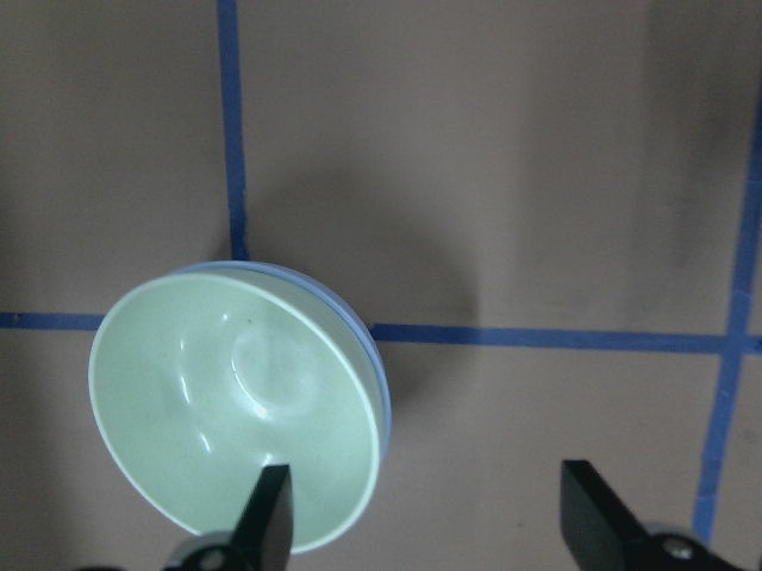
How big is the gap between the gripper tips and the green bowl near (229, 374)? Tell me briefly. Distance is 16.4 cm.
